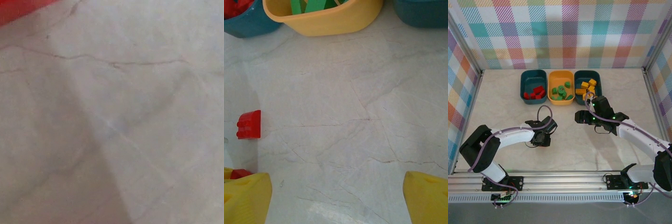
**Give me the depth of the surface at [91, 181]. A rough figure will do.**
3 inches.

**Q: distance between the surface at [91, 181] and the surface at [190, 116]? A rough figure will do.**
1 inch.

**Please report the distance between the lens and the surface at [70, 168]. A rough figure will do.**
3 inches.

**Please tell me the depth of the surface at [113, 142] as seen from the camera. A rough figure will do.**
3 inches.

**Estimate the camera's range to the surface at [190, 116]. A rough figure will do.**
3 inches.

